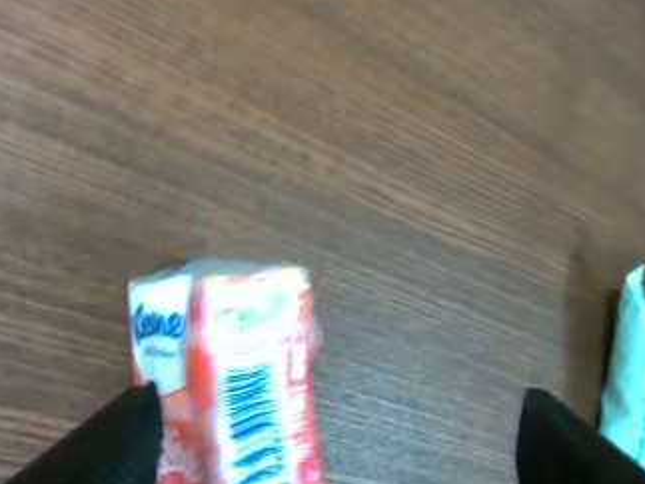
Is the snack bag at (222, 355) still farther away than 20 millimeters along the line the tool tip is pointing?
yep

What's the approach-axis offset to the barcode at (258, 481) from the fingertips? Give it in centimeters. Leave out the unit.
2.0

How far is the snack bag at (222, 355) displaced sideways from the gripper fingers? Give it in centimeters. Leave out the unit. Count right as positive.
-2.3

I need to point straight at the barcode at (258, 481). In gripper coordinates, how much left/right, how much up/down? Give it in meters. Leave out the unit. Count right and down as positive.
[-0.016, 0.037]

